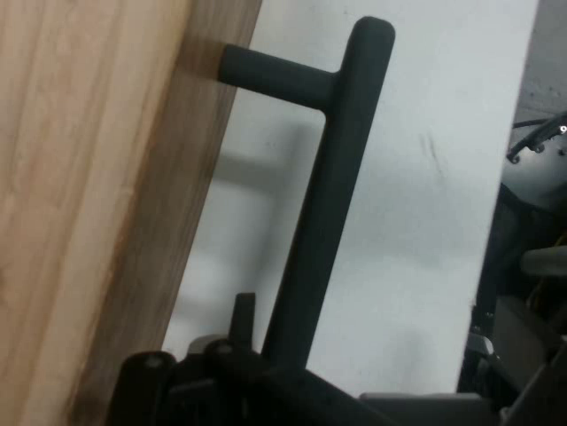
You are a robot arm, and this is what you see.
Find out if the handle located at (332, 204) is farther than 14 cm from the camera yes
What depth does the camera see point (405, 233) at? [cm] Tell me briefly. Along the camera's viewing axis, point (405, 233) is 25.6 cm out.
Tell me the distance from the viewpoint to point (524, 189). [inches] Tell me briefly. The camera sees point (524, 189) at a depth of 28.3 in.
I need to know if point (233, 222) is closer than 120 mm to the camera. no
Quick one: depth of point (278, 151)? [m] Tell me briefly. Point (278, 151) lies at roughly 0.259 m from the camera.
